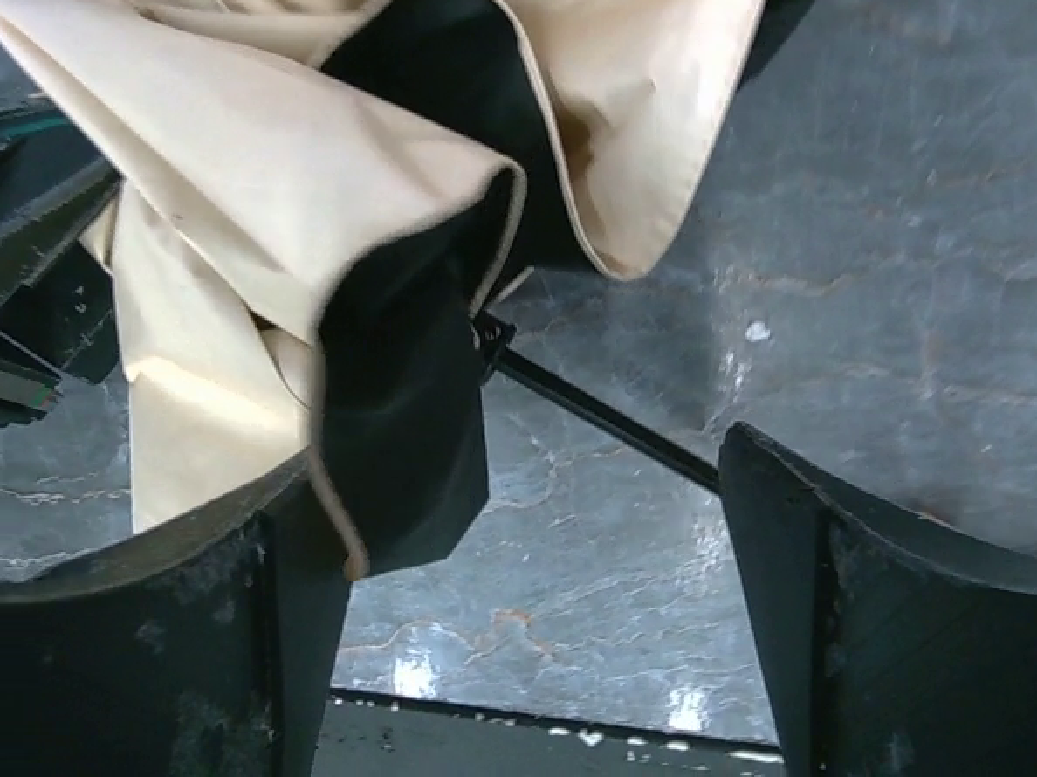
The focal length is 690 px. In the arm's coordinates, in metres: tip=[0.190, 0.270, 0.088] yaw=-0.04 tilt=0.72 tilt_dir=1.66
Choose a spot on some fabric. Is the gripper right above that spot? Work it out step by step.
Fabric: pixel (269, 173)
Spot straight below the gripper: (573, 375)
Error right in the image ≈ -0.044 m
Error up in the image ≈ 0.054 m
Image right, in the arm's axes = (cos(yaw), sin(yaw)) = (cos(-0.04), sin(-0.04)) = (0.999, -0.040)
Image up, in the arm's axes = (-sin(yaw), cos(yaw)) = (0.040, 0.999)
Move = error right × image right + error up × image up = -0.044 × (0.999, -0.040) + 0.054 × (0.040, 0.999) = (-0.042, 0.056) m
Goal = tip + move = (0.190, 0.270) + (-0.042, 0.056) = (0.148, 0.326) m
Distance to move = √((-0.042)² + 0.056²) = 0.070 m
Lined up (within 0.02 m)? 0.070 ≥ 0.02, so no
